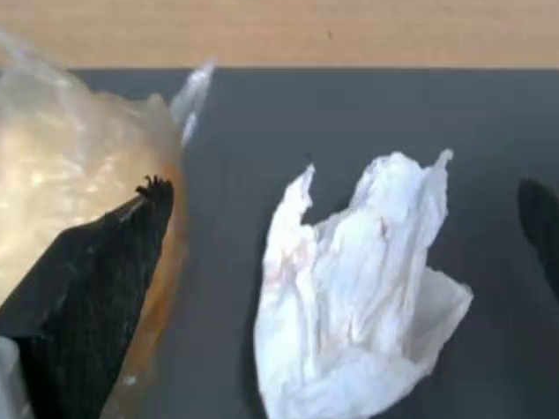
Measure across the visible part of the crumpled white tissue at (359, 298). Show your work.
Actual size ≈ 7.9 cm
Endpoints: (257, 313), (463, 284)
Apparent size = √((463 − 257)² + (313 − 284)²) = 208 px
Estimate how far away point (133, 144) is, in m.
0.15
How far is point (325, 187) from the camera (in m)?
0.21
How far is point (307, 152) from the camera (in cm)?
22.2
